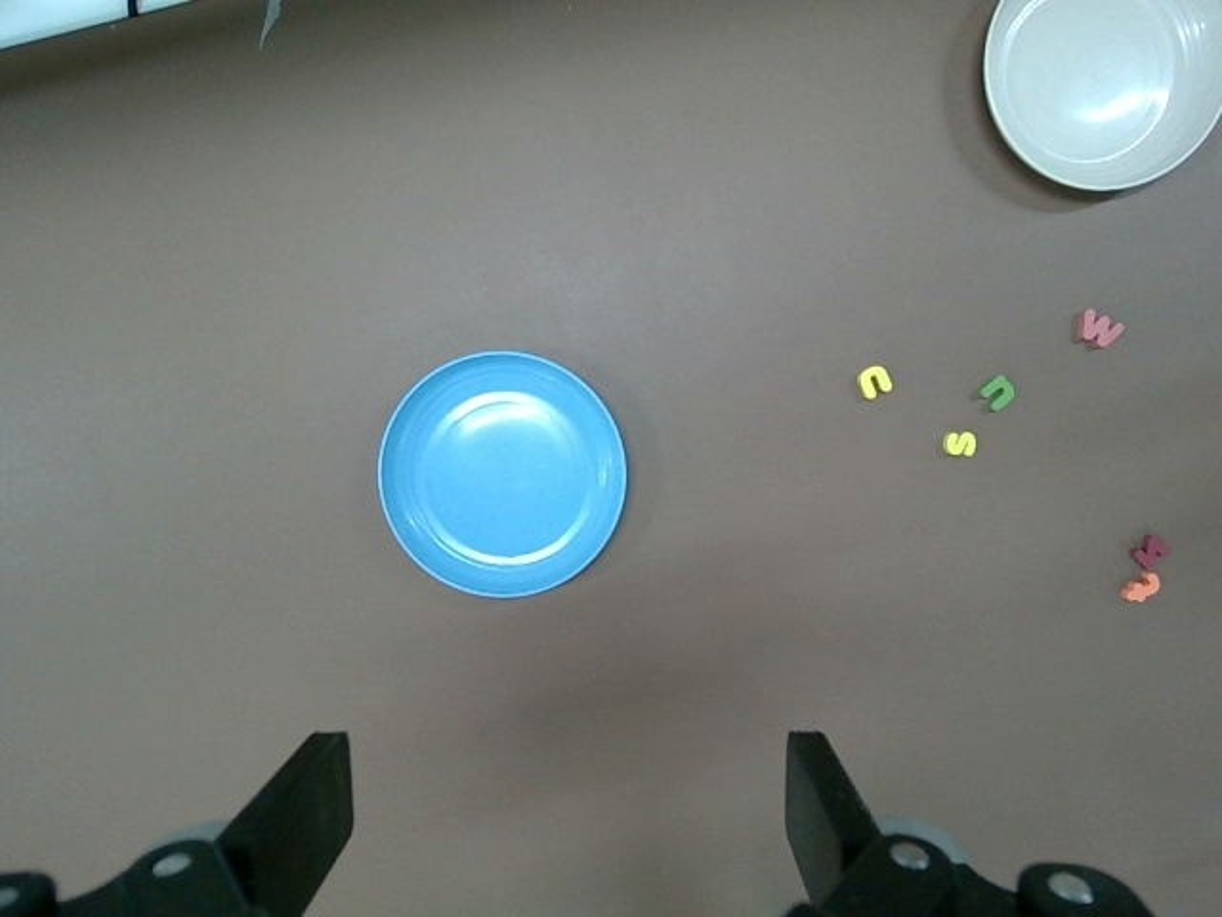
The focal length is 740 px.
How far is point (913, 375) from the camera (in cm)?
61.6
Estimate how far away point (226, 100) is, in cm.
58.7
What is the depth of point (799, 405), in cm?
61.6
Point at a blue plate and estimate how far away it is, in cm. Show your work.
Pixel: (503, 467)
Edge pixels: (379, 474), (625, 474)
Span in pixels = 625 - 379 = 246 px
True span ~ 19.7 cm
Distance = focal length * true span / span in pixels = 740 * 19.7 / 246 = 59.3 cm
